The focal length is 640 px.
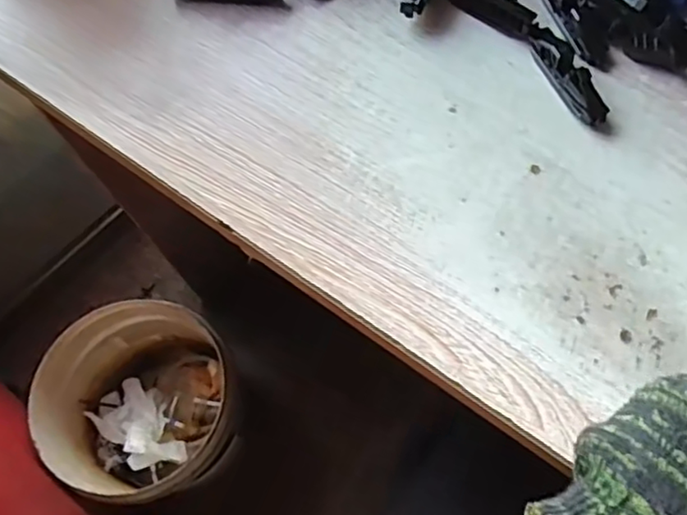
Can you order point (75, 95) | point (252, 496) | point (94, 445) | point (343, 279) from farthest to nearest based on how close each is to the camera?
point (252, 496)
point (94, 445)
point (75, 95)
point (343, 279)

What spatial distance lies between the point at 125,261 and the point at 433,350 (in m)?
0.97

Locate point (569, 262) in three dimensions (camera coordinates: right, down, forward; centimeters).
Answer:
(13.1, 0.3, 36.5)

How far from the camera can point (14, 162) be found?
126.5 centimetres

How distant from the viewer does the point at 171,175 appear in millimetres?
407

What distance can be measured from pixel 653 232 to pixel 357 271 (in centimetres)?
17.7

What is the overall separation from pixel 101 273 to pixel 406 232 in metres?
0.94

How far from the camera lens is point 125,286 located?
1.23 m

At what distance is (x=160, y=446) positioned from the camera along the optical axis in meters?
0.96

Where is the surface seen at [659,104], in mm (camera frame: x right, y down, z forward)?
(202, -98, 398)

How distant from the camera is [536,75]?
0.41m

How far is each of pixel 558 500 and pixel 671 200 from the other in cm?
19.6

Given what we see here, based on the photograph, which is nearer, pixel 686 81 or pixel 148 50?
pixel 686 81

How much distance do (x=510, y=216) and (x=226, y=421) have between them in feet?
1.96

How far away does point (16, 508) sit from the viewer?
81.6cm

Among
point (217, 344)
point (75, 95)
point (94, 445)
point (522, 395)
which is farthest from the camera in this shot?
point (94, 445)

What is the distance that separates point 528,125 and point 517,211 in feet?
0.20

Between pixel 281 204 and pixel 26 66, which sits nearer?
pixel 281 204

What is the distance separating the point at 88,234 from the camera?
3.810ft

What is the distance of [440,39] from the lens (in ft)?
1.41

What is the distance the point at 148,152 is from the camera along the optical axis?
0.41 meters

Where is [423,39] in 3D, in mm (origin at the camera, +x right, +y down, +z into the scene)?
(54, -147, 430)

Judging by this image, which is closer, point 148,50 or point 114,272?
point 148,50
